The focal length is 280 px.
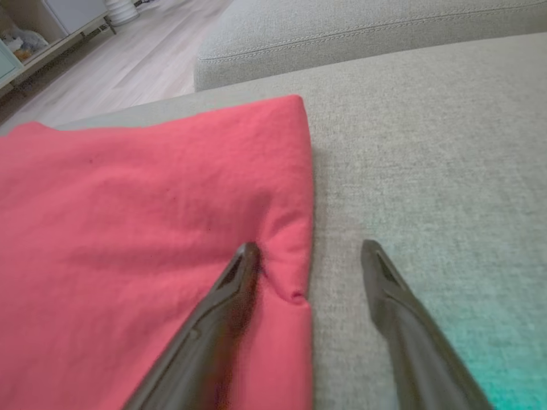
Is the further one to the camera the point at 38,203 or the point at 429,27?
the point at 429,27

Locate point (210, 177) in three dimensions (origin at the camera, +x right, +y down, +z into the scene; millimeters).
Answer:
(-22, -10, 106)

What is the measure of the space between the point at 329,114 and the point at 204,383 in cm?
14.2

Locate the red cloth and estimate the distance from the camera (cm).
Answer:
(111, 228), 9.9 cm

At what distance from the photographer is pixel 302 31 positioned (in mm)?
391

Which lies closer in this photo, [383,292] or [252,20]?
[383,292]

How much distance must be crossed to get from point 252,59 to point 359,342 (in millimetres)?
423

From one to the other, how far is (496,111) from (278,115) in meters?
0.103

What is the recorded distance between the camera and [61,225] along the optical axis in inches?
4.04

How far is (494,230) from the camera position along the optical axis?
84mm

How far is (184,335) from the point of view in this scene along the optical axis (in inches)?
2.73

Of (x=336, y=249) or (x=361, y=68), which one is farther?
(x=361, y=68)

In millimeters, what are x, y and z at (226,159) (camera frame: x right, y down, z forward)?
(-18, -17, 111)

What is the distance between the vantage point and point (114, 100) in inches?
57.34

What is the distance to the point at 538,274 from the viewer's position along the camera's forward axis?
0.234ft

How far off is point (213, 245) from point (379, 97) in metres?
0.127

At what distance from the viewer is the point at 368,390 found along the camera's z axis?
0.219 ft

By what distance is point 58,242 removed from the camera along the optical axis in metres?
0.098
